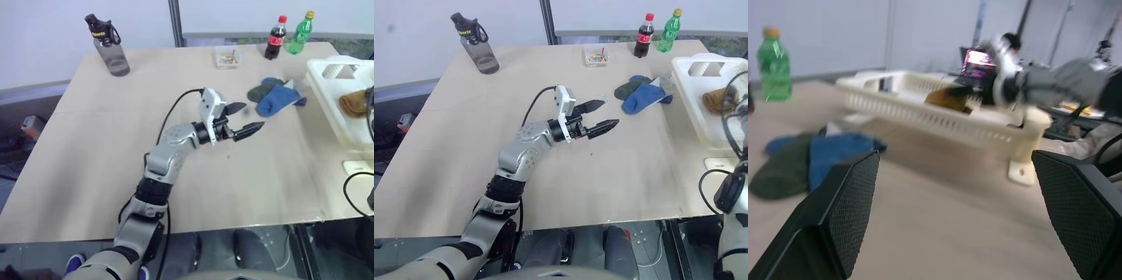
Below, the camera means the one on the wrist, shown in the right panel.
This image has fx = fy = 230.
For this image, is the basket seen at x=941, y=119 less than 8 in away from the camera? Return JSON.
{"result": false}
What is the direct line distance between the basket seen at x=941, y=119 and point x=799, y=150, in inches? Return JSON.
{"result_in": 8.0}
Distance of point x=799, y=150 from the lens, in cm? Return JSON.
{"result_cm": 31.6}
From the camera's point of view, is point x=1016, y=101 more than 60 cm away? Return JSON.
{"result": false}
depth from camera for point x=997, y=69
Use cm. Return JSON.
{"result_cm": 37.5}
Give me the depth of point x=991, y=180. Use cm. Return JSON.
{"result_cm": 36.9}
